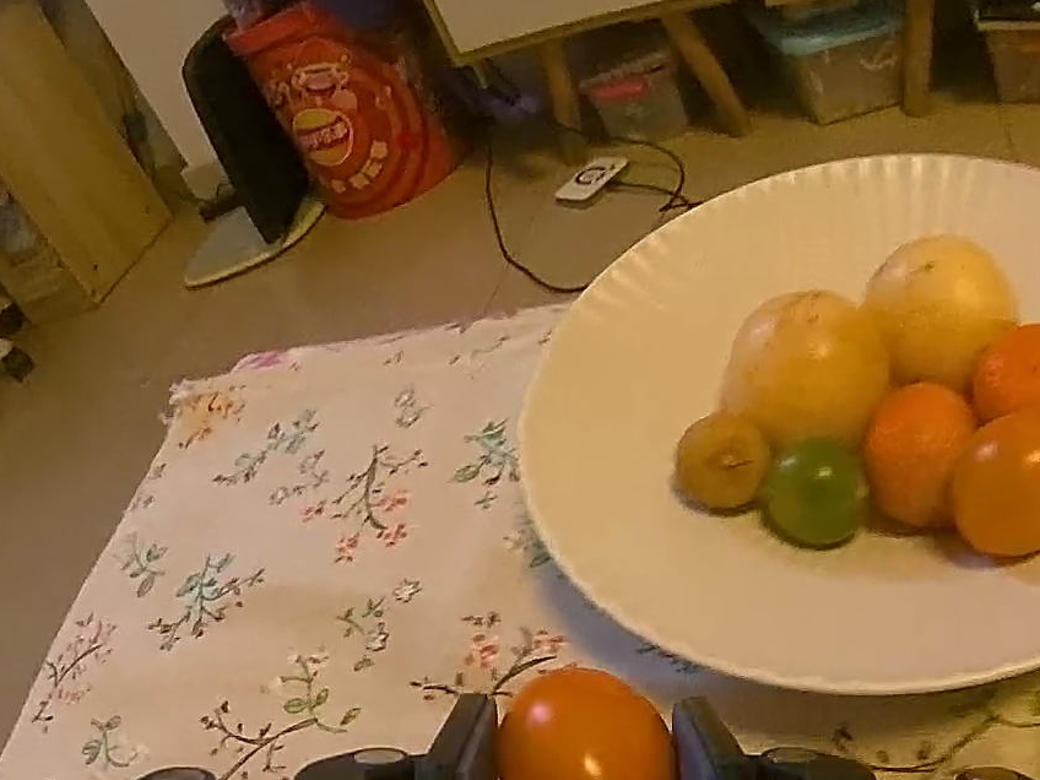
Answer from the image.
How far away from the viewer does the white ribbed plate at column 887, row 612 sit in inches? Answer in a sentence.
The picture puts the white ribbed plate at column 887, row 612 at a depth of 8.0 inches.
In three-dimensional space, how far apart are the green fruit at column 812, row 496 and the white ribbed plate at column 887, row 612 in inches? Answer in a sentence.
A straight line from the green fruit at column 812, row 496 to the white ribbed plate at column 887, row 612 would be 1.5 inches long.
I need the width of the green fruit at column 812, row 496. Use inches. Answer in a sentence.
A gripper closing on the green fruit at column 812, row 496 needs an opening of about 1.1 inches.
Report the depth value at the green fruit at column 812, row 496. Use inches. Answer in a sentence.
Relative to the camera, the green fruit at column 812, row 496 sits at a depth of 9.0 inches.
